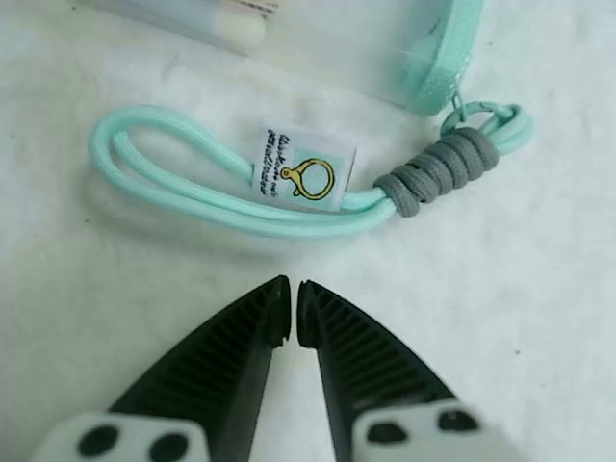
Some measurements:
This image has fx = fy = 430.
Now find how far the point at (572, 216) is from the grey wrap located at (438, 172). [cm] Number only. 5.6
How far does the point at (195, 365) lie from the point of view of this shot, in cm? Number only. 9.5
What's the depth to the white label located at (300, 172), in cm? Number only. 14.4
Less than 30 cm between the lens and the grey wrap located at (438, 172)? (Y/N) Y.
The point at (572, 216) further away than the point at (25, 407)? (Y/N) Y.
